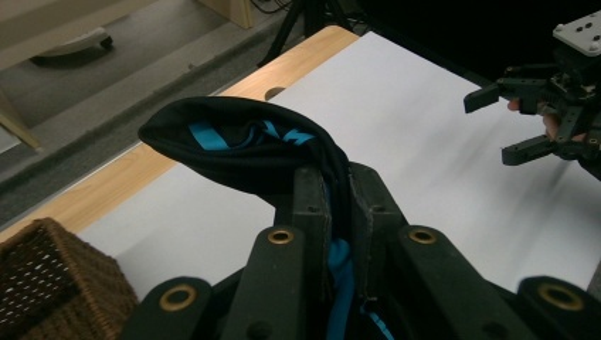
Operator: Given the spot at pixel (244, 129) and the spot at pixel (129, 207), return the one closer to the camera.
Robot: Measured from the camera, the closer of the spot at pixel (244, 129) and the spot at pixel (129, 207) is the spot at pixel (244, 129).
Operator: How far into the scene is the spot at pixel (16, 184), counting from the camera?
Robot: The camera is separated from the spot at pixel (16, 184) by 119.0 cm.
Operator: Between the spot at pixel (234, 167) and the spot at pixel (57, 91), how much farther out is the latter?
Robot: How much farther the spot at pixel (57, 91) is than the spot at pixel (234, 167) from the camera: 134.6 cm.
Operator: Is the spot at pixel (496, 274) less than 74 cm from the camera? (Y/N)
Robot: Y
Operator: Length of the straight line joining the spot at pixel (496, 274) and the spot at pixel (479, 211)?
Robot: Measured point to point, the spot at pixel (496, 274) and the spot at pixel (479, 211) are 8.3 cm apart.
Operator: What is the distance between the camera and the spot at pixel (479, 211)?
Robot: The spot at pixel (479, 211) lies at roughly 41.1 cm from the camera.
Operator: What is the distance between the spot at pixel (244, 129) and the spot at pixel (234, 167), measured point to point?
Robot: The spot at pixel (244, 129) and the spot at pixel (234, 167) sit about 1.6 cm from each other.
